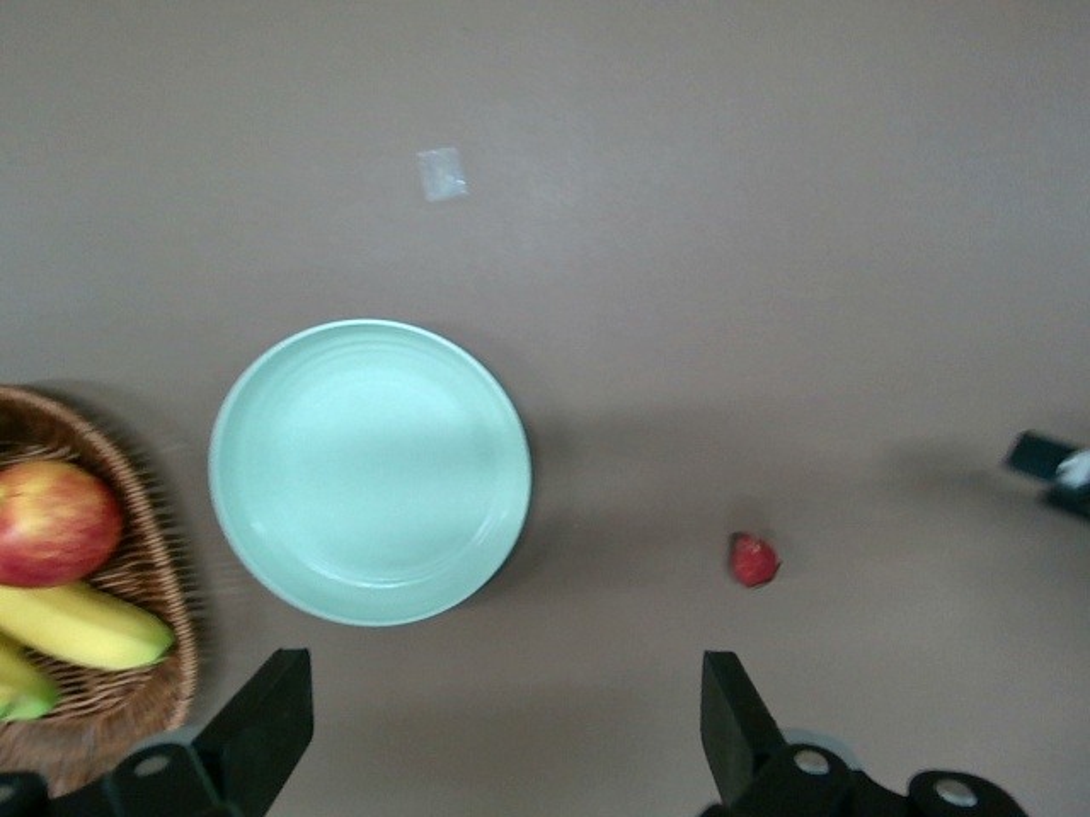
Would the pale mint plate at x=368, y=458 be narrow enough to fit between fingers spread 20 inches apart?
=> yes
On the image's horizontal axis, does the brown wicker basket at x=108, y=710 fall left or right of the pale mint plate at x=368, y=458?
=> left
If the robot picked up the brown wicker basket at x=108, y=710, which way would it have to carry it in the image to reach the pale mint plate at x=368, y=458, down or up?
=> up
